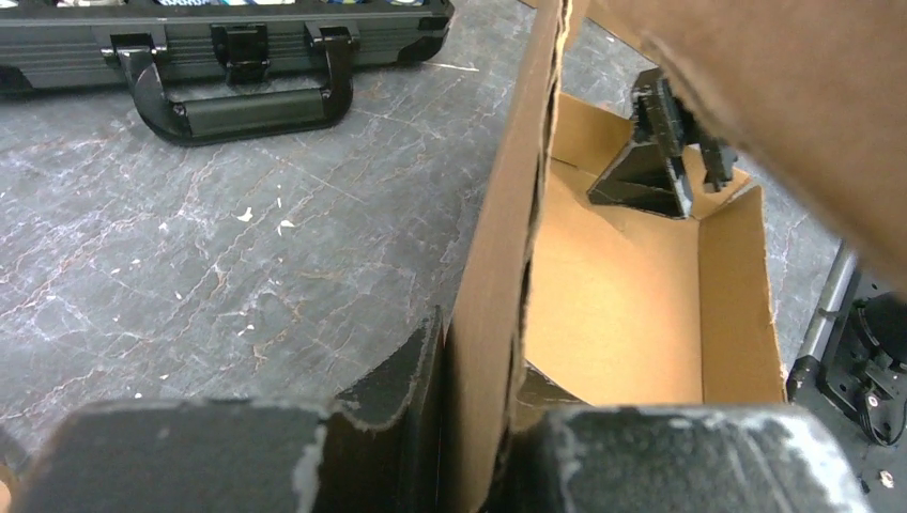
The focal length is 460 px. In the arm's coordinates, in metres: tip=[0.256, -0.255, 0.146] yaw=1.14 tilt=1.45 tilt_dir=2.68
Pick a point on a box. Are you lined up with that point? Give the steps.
Box: at (612, 293)
Going straight down, the gripper lands at: (395, 415)
Offset right in the image ≈ 0.153 m
Offset up in the image ≈ 0.095 m
Image right, in the arm's axes = (cos(yaw), sin(yaw)) = (cos(1.14), sin(1.14)) = (0.418, 0.909)
Image up, in the arm's axes = (-sin(yaw), cos(yaw)) = (-0.909, 0.418)
Move = offset right * image right + offset up * image up = 0.153 * (0.418, 0.909) + 0.095 * (-0.909, 0.418) = (-0.022, 0.179) m
New position = tip + move = (0.256, -0.255) + (-0.022, 0.179) = (0.234, -0.076) m
Length of the move = sqrt((-0.022)^2 + 0.179^2) = 0.180 m
Lined up (within 0.02 m)? 0.180 >= 0.02, so no
